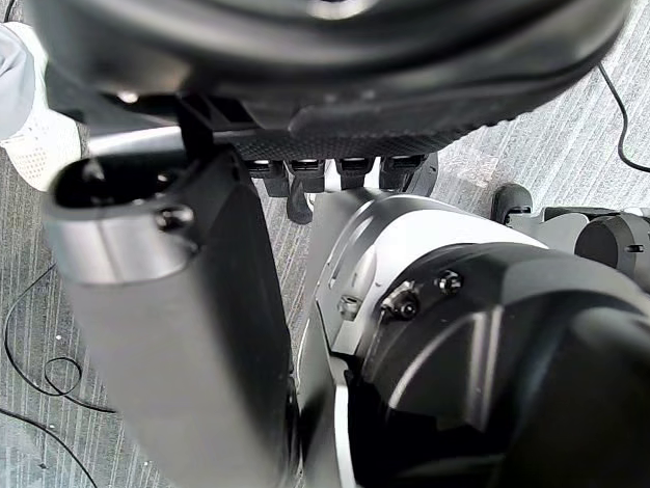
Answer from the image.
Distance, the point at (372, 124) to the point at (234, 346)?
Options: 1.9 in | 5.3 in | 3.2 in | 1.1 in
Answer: 1.9 in
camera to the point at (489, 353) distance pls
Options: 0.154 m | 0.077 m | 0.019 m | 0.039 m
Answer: 0.077 m
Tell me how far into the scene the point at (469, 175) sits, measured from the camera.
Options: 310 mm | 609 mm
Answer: 609 mm
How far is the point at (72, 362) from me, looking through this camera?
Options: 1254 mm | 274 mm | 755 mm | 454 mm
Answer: 755 mm
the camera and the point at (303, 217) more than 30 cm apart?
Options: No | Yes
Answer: Yes
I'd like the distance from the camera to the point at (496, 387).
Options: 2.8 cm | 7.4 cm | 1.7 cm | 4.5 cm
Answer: 7.4 cm
